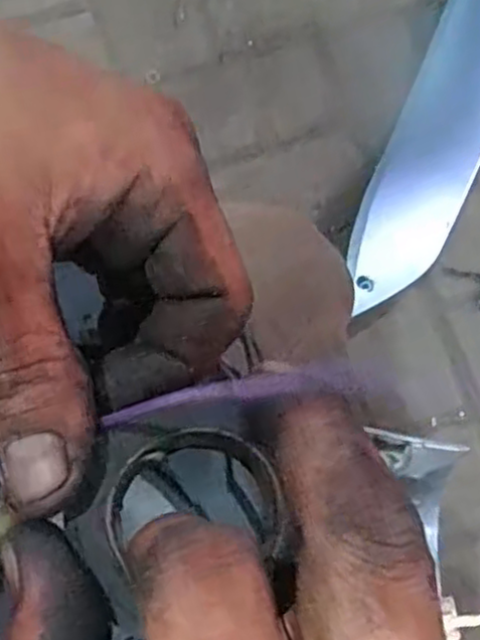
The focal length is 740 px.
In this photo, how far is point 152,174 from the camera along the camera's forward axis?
152 millimetres

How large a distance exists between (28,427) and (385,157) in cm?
65.7

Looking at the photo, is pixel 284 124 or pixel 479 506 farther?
pixel 284 124

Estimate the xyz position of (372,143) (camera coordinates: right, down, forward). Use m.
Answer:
(0.137, -0.181, 0.759)

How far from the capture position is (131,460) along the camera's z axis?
0.507ft

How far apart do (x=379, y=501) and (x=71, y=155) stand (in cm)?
8.7

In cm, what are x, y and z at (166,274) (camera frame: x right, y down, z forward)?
(-1.6, -1.0, 15.9)

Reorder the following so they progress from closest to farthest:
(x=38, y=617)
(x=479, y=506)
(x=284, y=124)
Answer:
(x=38, y=617), (x=479, y=506), (x=284, y=124)

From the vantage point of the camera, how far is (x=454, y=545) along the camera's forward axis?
678mm

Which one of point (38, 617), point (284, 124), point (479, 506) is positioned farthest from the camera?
point (284, 124)

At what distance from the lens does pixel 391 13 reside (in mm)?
816

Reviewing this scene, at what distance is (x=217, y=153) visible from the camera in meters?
0.770

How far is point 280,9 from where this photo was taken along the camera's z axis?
2.686ft

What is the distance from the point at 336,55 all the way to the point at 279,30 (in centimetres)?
7.0

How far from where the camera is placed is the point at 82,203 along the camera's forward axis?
15.0 centimetres

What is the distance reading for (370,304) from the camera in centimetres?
71.4

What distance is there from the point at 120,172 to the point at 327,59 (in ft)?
2.311

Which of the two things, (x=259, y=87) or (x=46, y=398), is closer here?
(x=46, y=398)

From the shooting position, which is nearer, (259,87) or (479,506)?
(479,506)

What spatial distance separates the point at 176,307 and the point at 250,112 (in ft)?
2.169

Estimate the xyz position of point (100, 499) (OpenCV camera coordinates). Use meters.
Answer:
(-0.028, 0.036, 0.150)

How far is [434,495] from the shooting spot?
0.291 m

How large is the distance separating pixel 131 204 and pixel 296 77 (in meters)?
0.690
